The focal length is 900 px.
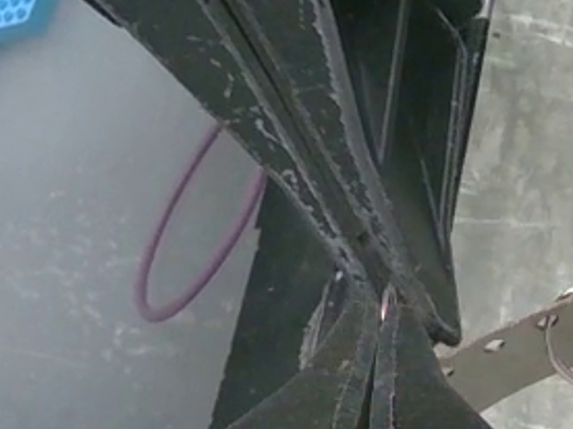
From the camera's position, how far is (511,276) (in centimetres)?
43.4

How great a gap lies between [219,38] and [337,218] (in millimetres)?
41

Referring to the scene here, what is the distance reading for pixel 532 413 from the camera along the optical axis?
1.306 ft

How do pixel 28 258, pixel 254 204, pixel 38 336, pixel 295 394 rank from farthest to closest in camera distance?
pixel 28 258
pixel 38 336
pixel 254 204
pixel 295 394

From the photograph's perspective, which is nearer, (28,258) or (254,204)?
(254,204)

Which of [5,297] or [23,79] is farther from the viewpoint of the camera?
[23,79]

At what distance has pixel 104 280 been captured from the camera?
0.599m

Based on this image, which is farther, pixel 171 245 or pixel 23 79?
pixel 23 79

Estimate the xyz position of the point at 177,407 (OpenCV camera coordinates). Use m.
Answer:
(-0.059, 0.108, 0.517)

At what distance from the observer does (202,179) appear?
0.587 metres

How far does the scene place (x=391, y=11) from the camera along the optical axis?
0.640 feet

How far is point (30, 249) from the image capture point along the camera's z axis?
66.0cm

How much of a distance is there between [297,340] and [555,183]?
0.160 meters

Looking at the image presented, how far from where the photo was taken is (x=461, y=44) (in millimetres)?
211

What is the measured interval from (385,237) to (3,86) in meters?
0.667

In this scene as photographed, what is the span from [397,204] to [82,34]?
0.619 m

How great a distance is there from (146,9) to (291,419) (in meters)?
0.104

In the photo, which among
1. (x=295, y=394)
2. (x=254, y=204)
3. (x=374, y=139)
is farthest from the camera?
(x=254, y=204)

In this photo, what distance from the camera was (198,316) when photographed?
1.764 feet

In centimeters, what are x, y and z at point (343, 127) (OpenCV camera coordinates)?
(1.1, -1.6, 16.9)

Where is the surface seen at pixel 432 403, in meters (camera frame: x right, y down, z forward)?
(0.016, 0.021, 0.097)

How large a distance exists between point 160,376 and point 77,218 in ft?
0.524

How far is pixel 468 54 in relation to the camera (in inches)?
8.34
